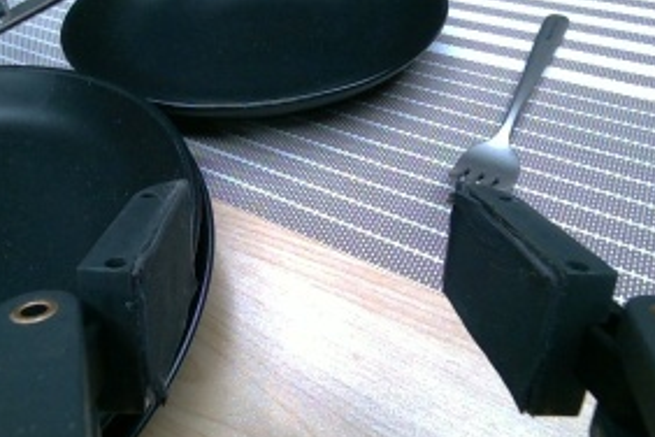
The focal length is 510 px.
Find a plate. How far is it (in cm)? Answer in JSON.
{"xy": [256, 24], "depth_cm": 29.9}
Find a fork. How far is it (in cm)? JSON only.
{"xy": [488, 166], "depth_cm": 20.9}
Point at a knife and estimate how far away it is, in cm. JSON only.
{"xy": [38, 3], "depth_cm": 36.1}
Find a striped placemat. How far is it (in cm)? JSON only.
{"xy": [335, 170], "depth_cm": 21.7}
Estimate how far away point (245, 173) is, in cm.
22.0
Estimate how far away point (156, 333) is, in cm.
7.8
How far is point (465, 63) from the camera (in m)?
0.268
